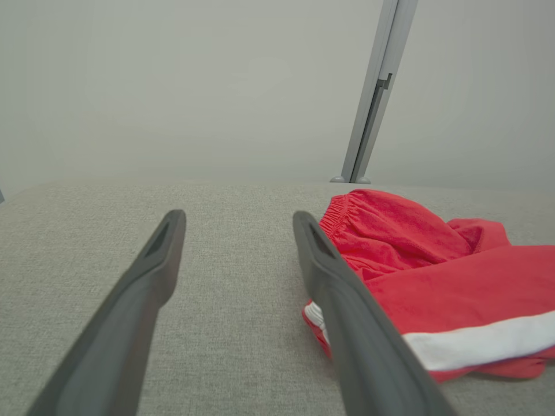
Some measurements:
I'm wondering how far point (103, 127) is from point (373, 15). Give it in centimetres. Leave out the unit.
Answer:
66.6
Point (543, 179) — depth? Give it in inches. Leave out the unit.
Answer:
32.8
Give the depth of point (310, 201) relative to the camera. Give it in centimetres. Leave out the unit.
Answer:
39.7
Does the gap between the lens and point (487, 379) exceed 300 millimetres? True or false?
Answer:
false
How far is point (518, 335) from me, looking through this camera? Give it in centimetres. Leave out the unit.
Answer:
19.9
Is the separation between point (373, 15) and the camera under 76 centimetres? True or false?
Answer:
true
